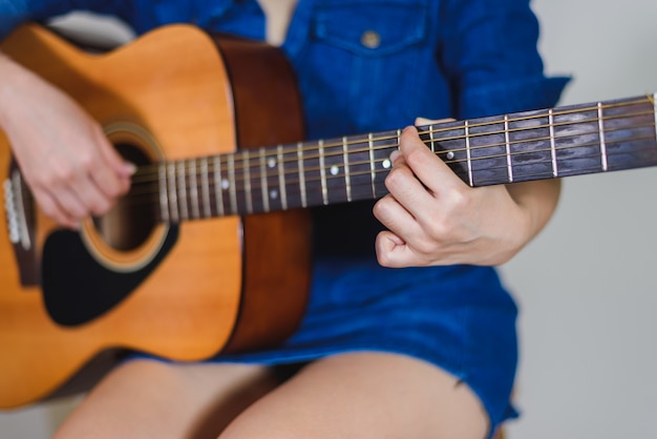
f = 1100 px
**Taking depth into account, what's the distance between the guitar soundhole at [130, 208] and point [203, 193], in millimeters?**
117 millimeters.

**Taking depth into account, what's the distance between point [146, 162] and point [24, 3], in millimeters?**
203 millimeters.

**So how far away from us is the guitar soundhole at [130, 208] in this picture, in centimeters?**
104.1 centimeters.

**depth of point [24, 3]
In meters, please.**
1.071 meters.

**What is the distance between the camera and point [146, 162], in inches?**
40.7 inches.

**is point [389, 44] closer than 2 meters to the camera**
Yes.

